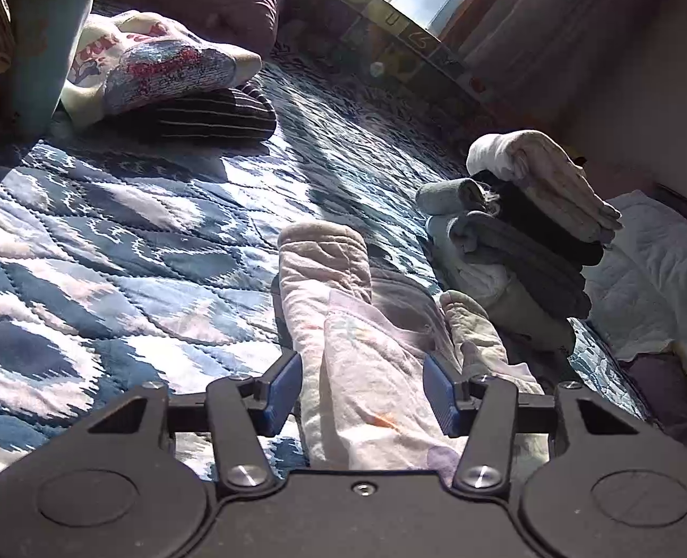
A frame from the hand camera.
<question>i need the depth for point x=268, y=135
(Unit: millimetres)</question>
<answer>450 millimeters</answer>
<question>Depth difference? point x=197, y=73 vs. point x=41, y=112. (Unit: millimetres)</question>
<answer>99 millimeters</answer>
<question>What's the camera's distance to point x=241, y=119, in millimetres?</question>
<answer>394 millimeters</answer>
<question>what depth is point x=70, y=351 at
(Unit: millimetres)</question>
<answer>136 millimeters</answer>
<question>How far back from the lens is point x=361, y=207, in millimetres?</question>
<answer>470 millimeters</answer>
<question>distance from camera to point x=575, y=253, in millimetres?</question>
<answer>482 millimeters</answer>
